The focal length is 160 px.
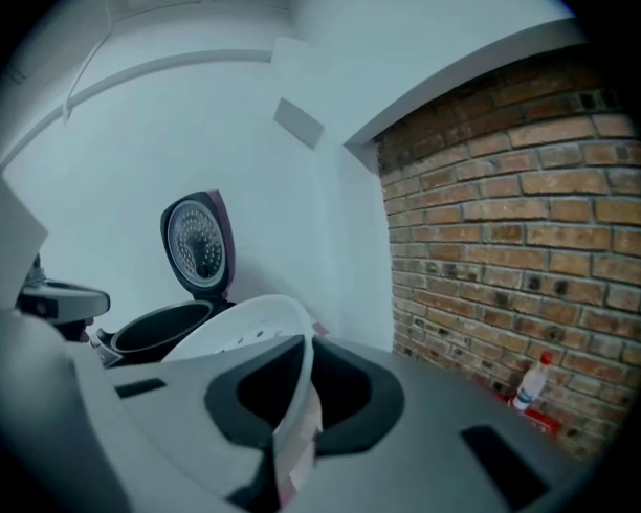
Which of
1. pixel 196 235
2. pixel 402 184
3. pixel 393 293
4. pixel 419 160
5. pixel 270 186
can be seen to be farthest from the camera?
pixel 393 293

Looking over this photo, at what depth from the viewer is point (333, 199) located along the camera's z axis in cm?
60.0

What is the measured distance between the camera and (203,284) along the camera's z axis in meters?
0.364

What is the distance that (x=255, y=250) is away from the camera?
580mm

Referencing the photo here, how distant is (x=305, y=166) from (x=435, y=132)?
0.510 meters

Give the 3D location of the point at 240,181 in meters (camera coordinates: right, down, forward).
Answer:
(-0.307, -0.293, 0.541)

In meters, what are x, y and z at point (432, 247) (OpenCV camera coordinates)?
(0.375, -0.031, 0.475)

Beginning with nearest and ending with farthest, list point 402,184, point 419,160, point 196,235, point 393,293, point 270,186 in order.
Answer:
point 196,235, point 419,160, point 402,184, point 270,186, point 393,293

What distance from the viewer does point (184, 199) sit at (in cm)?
30.4

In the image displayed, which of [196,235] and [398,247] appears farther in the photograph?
[398,247]

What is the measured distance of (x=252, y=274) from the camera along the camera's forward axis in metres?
0.581

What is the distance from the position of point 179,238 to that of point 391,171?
0.755 metres

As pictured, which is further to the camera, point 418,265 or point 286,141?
point 286,141

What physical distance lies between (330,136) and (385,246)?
1.635ft

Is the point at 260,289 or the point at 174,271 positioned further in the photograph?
the point at 260,289

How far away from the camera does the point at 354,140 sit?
1.734 feet

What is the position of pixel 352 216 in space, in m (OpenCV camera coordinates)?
(0.121, -0.152, 0.585)

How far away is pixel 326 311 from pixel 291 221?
1.441 feet

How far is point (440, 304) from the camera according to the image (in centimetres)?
46.5

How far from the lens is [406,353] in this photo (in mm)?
609

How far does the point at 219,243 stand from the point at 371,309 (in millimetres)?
615

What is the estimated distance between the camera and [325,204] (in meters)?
0.662

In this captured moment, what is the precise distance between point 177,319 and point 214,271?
182 millimetres
